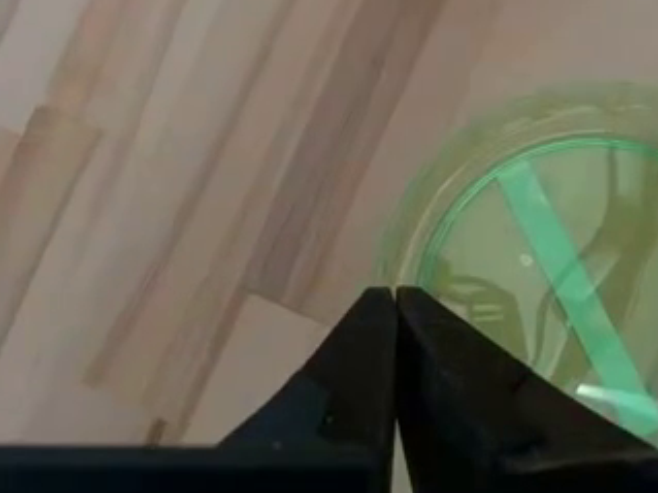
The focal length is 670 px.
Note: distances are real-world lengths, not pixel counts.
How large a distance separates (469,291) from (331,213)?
54mm

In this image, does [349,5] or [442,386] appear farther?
[349,5]

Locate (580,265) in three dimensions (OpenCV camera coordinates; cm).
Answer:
(8.6, 0.6, 22.7)

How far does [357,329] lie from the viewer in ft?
0.292

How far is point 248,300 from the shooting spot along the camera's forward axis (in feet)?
0.763

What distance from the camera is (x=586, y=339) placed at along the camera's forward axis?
0.227 m

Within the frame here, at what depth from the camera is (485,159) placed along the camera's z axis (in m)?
0.230

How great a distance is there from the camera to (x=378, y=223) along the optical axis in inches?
9.10

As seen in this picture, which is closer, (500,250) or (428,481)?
(428,481)

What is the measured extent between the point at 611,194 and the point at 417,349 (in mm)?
169

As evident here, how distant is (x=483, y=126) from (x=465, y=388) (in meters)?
0.173

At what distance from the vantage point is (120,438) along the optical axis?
0.765 ft

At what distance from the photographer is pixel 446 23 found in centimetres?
23.2

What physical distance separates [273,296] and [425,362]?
0.153 metres

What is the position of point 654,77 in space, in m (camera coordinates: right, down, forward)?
(0.114, -0.059, 0.228)

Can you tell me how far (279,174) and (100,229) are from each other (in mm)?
66

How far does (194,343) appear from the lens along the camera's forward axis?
233mm

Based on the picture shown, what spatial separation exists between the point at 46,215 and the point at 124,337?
0.168ft

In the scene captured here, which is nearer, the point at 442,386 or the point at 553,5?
the point at 442,386

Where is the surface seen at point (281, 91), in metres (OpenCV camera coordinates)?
(-0.017, -0.055, 0.234)

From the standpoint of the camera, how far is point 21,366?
23.5 centimetres
